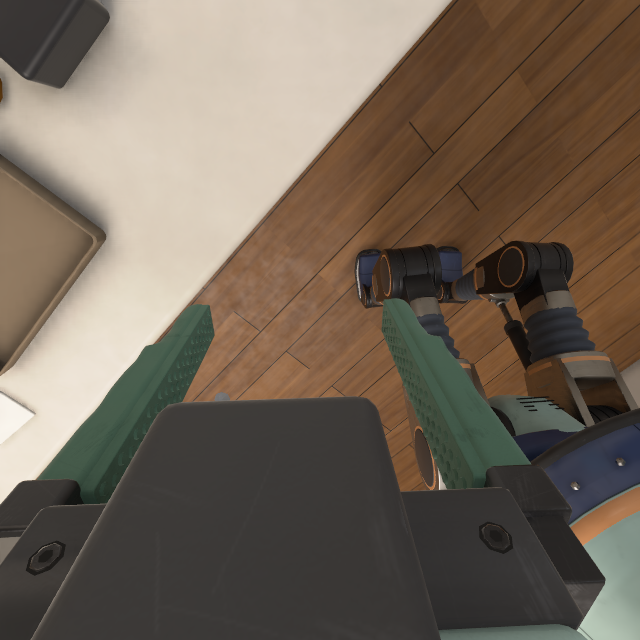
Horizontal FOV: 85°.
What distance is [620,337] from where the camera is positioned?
54.97 inches

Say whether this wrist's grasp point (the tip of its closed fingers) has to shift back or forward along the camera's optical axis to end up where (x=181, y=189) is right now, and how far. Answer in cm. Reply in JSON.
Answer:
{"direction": "forward", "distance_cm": 18.8}

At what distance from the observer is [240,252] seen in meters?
1.126

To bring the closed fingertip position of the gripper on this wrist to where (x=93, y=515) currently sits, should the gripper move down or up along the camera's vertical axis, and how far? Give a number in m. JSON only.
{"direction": "down", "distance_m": 0.033}

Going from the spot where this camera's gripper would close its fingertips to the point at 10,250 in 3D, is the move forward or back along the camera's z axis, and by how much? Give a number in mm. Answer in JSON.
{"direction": "forward", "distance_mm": 196}

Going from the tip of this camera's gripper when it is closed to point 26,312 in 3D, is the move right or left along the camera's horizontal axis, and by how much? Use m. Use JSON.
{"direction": "left", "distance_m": 0.319}

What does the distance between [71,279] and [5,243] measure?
0.076 metres

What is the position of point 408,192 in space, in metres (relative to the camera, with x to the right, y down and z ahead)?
(0.276, -0.397, 1.091)

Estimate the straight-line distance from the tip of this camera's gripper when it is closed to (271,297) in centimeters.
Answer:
104.6

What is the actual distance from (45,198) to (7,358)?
0.213 metres

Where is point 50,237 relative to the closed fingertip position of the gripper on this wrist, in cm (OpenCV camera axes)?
(-26.8, -8.4, 19.4)

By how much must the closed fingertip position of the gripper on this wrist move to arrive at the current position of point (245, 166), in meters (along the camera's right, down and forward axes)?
(-0.064, -0.153, 0.184)

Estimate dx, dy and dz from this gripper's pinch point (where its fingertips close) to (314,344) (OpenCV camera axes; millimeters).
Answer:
(-10, 92, 1124)

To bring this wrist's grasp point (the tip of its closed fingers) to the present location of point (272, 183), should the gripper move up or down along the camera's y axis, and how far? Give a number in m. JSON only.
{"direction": "up", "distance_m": 0.139}

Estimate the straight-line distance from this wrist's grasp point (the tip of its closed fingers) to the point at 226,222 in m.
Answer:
0.246

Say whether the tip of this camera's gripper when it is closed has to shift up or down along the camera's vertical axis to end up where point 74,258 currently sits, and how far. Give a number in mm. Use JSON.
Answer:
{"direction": "up", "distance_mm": 64}

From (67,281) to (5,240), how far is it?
7.6 centimetres

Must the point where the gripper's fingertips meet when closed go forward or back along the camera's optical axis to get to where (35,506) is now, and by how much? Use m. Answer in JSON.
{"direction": "back", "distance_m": 0.101}

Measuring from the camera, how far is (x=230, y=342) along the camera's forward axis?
1260mm

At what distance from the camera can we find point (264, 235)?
111.0cm
